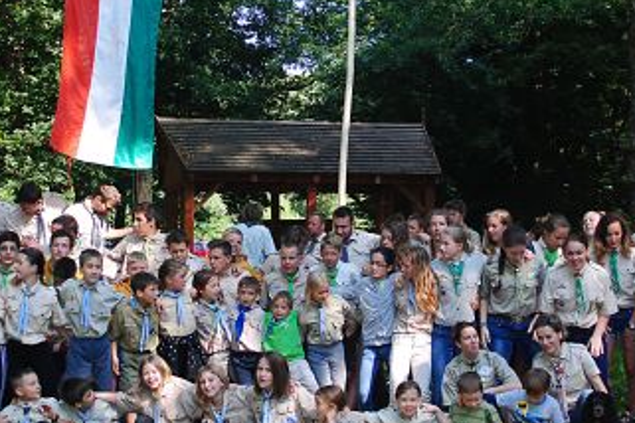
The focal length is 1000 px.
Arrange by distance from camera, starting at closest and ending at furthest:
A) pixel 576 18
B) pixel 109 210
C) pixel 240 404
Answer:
pixel 240 404 → pixel 109 210 → pixel 576 18

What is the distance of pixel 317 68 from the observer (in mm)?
23283

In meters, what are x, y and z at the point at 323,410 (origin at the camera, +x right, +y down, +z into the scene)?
(0.04, 1.34, 6.78)

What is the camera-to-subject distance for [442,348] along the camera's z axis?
7.74 m

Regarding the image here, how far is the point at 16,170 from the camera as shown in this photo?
2017cm

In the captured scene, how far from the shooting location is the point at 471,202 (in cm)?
2309

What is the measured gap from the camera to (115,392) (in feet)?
24.6

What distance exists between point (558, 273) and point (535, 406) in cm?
114

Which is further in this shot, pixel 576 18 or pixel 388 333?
pixel 576 18

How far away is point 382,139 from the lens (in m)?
18.3

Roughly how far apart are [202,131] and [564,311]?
37.3 feet

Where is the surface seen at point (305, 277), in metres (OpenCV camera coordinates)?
(-0.10, 0.54, 8.16)

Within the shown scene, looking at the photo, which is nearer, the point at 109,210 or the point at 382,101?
the point at 109,210

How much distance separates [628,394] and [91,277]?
4.84 metres

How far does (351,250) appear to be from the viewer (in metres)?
9.15

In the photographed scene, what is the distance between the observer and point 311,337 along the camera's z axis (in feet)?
25.5

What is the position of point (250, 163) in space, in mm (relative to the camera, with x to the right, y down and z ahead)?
(-1166, -840, 17362)

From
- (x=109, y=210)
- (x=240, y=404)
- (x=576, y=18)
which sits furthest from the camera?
(x=576, y=18)

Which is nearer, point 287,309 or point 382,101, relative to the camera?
point 287,309

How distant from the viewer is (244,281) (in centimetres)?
767

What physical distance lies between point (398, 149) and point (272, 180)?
2.37 metres

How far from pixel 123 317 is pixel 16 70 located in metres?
14.6

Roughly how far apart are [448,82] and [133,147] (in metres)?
13.9
